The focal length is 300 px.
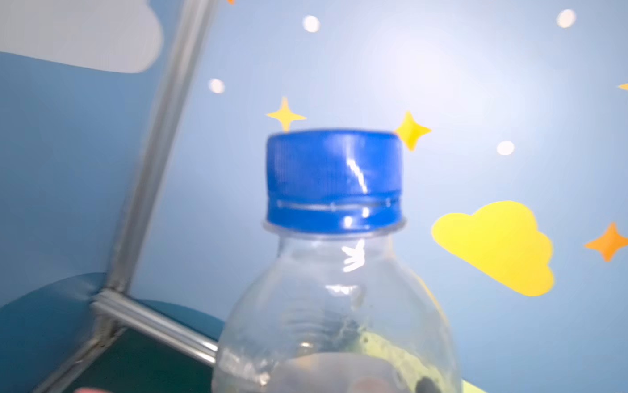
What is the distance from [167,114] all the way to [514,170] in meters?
0.553

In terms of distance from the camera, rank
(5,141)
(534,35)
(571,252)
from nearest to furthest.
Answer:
(5,141) < (534,35) < (571,252)

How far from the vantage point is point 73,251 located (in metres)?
0.481

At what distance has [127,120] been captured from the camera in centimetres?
47.0

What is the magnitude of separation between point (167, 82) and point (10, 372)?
0.455 metres

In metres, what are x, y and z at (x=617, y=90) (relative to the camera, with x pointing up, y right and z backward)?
(0.139, 0.429, -0.406)

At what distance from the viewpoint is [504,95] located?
1.404 feet

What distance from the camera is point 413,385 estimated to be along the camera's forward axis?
0.073 metres

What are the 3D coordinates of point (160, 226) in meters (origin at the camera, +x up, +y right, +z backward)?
(-0.054, -0.281, -0.571)

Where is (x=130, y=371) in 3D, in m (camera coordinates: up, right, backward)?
(-0.316, -0.351, -0.582)

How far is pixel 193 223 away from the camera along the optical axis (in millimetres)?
559

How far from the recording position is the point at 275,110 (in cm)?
47.9

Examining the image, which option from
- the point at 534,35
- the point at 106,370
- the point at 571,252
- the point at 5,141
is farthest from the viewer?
the point at 106,370

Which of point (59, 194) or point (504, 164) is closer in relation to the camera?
point (59, 194)

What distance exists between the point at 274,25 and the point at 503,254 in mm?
504

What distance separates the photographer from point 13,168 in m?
0.342

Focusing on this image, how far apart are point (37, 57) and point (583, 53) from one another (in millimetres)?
643

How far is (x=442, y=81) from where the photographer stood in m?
0.434

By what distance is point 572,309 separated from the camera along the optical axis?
51.4 centimetres

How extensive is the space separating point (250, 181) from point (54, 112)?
0.815 feet

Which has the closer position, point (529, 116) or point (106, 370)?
point (529, 116)

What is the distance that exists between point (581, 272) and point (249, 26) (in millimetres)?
663

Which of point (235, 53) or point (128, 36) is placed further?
point (235, 53)
